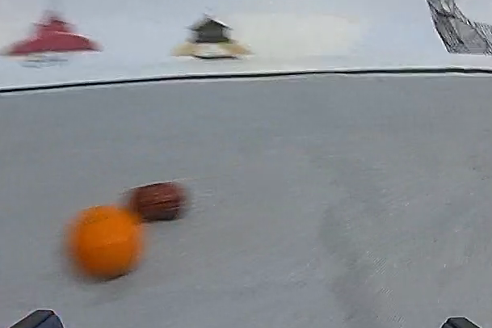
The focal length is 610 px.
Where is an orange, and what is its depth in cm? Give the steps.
Location: (106, 241)
Endpoints: (104, 205), (104, 279)
Size in the image = 279 - 205 = 74 px
True size: about 3.7 cm
Depth = focal length * true size / size in the image = 610 * 3.7 / 74 = 30.5 cm
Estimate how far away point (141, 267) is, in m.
0.303
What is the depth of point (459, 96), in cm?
45.7
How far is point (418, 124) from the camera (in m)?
0.420
